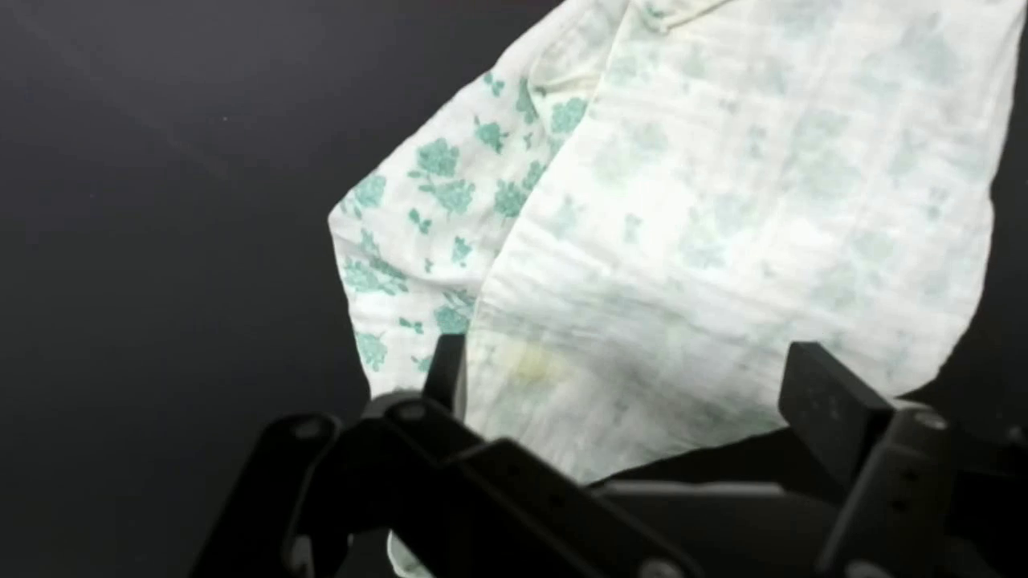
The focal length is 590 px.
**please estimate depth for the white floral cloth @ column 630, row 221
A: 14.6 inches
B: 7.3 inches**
B

